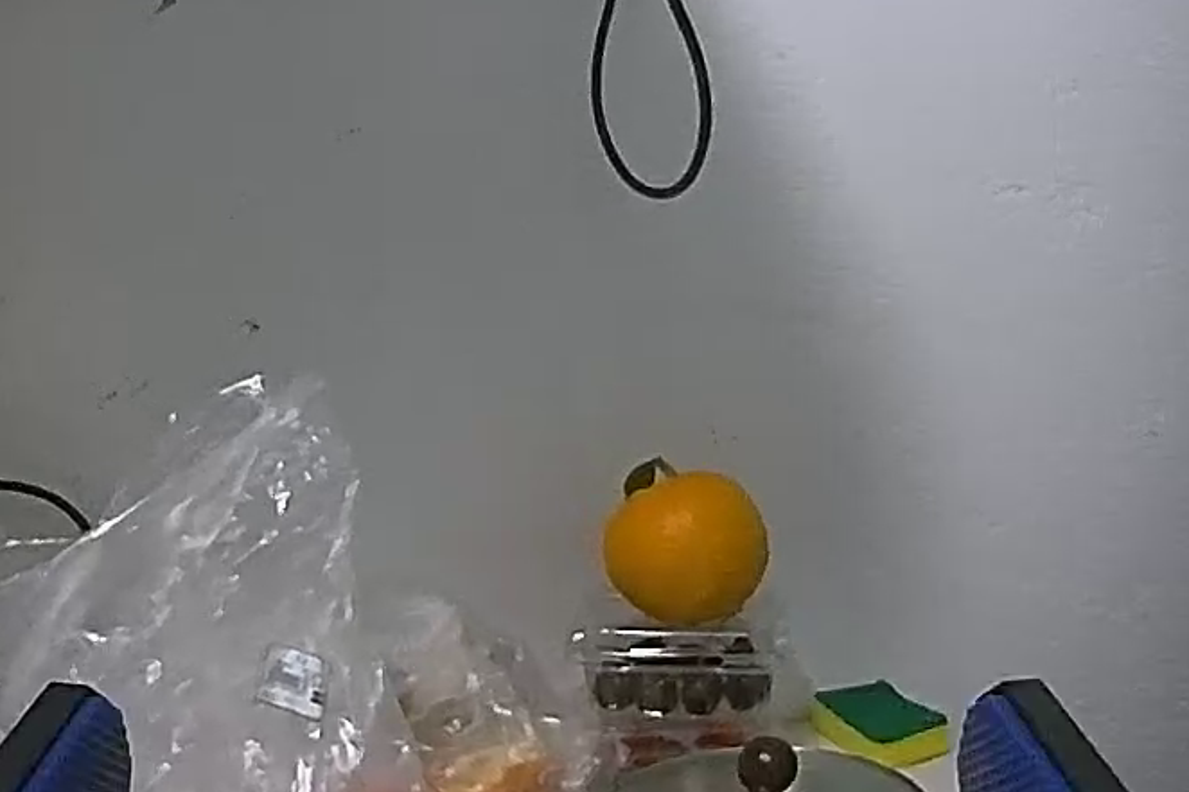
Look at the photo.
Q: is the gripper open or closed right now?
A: It's open, with the two blue fingers wide apart.
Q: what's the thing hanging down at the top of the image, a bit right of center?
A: It's a loop of black cable or cord.
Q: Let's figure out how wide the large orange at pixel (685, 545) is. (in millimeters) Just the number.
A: 100
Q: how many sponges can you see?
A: Just one
